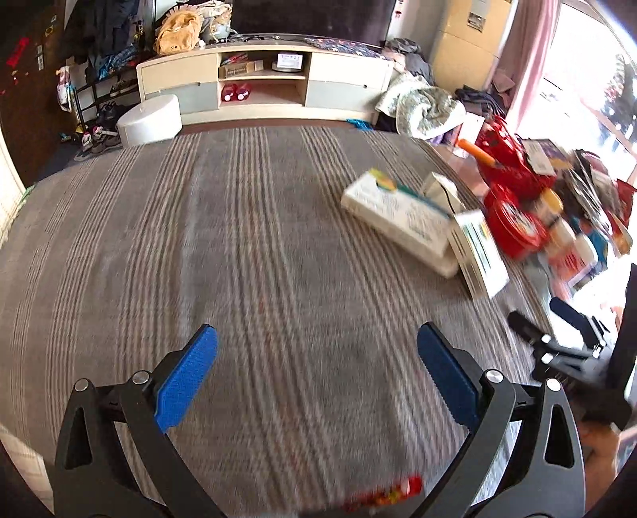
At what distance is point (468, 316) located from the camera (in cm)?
23.0

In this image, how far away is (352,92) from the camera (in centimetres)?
120.7

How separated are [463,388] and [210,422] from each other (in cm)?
17.5

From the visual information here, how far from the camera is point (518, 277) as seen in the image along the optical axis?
0.911 feet

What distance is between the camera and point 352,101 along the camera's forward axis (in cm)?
125.4

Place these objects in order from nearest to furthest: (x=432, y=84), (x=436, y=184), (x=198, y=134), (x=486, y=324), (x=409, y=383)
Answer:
(x=409, y=383)
(x=486, y=324)
(x=436, y=184)
(x=198, y=134)
(x=432, y=84)

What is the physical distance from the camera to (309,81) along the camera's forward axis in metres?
1.11

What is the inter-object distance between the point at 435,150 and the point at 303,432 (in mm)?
534

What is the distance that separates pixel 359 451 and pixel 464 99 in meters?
1.76

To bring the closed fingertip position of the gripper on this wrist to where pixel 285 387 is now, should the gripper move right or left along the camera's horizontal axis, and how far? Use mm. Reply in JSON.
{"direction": "left", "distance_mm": 26}

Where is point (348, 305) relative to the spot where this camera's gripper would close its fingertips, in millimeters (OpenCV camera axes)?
(27, 10, 91)

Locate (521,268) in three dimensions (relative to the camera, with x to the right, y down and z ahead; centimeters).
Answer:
(31.9, 1.9, 29.0)

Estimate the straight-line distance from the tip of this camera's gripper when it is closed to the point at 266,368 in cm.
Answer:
8.3

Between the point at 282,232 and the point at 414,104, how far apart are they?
1.46m

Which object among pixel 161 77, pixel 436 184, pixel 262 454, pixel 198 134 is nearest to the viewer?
pixel 262 454

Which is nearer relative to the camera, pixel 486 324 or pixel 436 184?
pixel 486 324

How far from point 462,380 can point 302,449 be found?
5.61 inches

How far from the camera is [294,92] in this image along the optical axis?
132.1 cm

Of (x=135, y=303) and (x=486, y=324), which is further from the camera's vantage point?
(x=486, y=324)

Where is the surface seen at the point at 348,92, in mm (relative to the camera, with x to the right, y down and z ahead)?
(170, -964, 1203)

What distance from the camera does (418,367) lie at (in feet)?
0.63

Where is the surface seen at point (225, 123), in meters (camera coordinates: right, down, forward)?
(-0.536, -0.762, 1.185)

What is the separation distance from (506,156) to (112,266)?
668mm

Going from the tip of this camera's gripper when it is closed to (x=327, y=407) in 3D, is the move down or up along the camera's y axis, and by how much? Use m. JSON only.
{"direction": "down", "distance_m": 0.083}

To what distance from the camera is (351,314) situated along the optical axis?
0.708 feet

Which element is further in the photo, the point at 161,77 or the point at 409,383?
the point at 161,77

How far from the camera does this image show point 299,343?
0.19 metres
